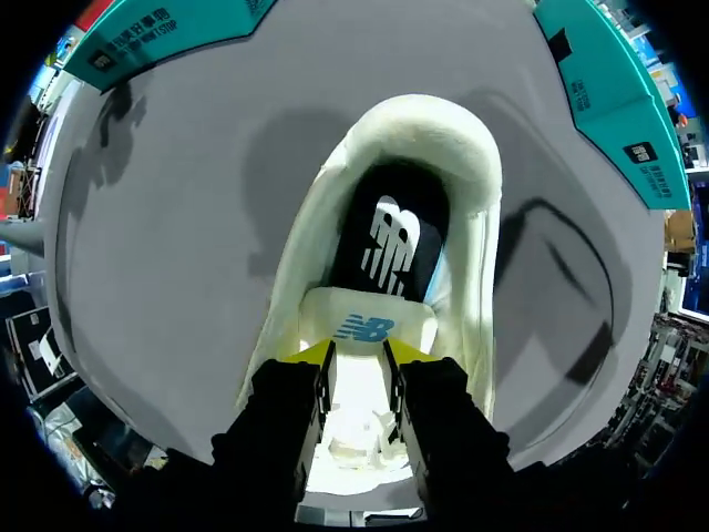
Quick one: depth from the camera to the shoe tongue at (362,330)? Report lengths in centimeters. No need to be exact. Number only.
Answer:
11
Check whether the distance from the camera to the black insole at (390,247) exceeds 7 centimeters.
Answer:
yes
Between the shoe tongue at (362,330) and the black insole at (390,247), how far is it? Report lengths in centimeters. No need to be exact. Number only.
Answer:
5
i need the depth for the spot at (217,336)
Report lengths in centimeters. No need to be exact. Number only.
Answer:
17
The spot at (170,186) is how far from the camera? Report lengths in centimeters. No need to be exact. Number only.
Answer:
16
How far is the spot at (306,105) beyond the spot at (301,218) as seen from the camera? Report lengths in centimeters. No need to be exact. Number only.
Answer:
7
